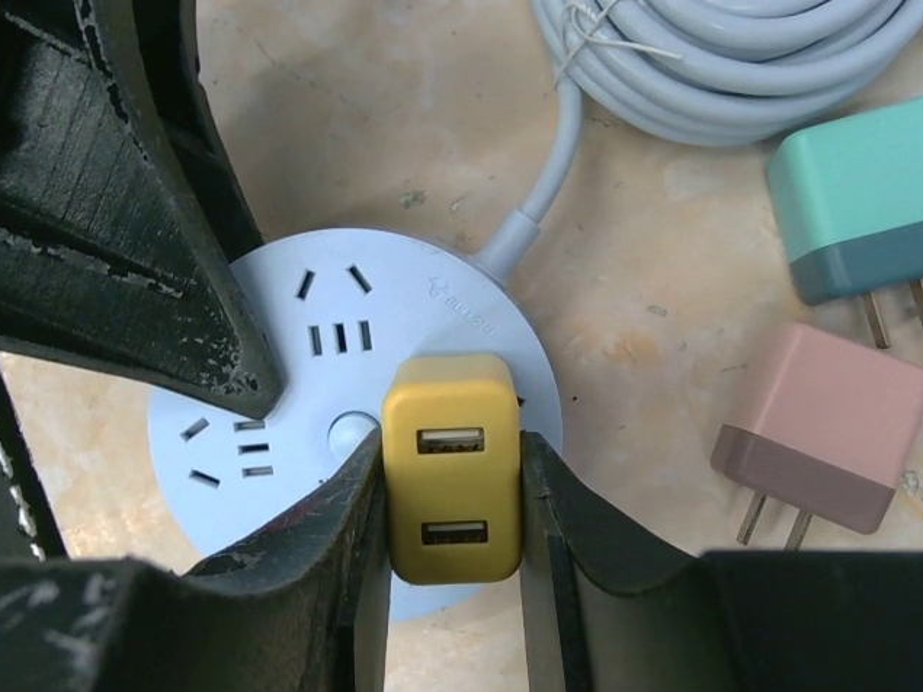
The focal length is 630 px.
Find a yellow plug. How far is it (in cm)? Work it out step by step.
Position in the image: (451, 400)
Edge pixels: (386, 472), (520, 467)
Span in the image = sqrt((520 - 386)^2 + (472 - 467)^2) = 134 px
Real span ≈ 2.5 cm
Distance from the camera = focal length * real span / span in the image = 630 * 2.5 / 134 = 11.8 cm
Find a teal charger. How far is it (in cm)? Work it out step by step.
Position in the image: (880, 217)
Edge pixels: (852, 115), (897, 282)
Span in the image = sqrt((897 - 852)^2 + (282 - 115)^2) = 173 px
Real span ≈ 4.4 cm
Distance from the camera = focal length * real span / span in the image = 630 * 4.4 / 173 = 16.0 cm
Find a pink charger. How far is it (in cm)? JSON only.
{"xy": [824, 417], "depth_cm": 15.8}
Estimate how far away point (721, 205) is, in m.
0.19
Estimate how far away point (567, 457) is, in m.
0.19
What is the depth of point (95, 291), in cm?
13.6
